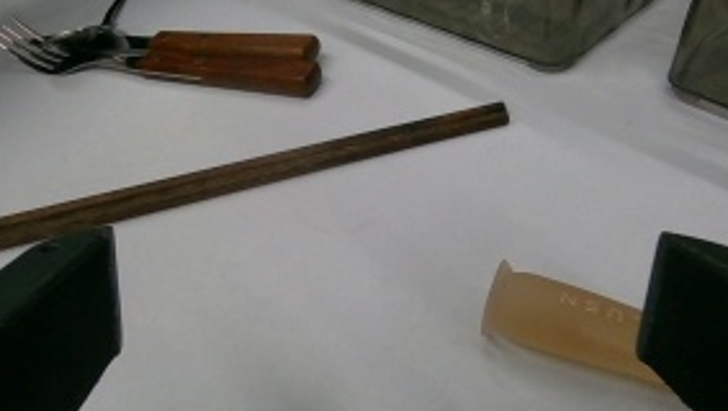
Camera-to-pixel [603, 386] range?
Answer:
about 14.0 cm
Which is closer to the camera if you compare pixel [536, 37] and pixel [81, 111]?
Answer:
pixel [536, 37]
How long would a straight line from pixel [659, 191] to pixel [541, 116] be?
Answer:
about 5.0 cm
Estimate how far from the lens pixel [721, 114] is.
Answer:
about 19.9 cm
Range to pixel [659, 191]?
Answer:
about 17.9 cm
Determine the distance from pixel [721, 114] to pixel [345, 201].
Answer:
about 13.1 cm
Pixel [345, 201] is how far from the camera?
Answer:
about 19.6 cm
